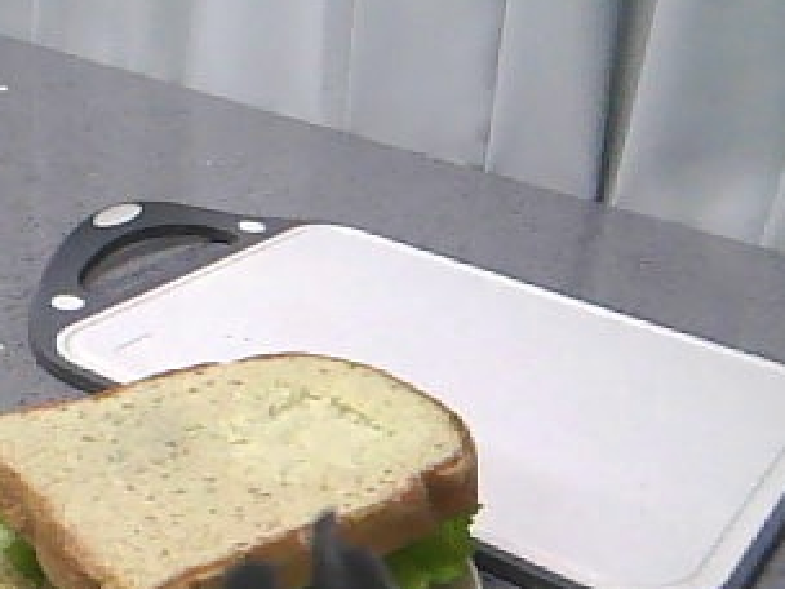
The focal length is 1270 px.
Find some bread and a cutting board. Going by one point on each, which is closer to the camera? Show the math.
Bread: at (143, 486), depth ≈ 36.2 cm
Cutting board: at (646, 453), depth ≈ 52.7 cm
Depths: 36.2 < 52.7
Closer: bread
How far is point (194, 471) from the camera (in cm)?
37.1
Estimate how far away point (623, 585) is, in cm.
43.9
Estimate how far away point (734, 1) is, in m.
0.76
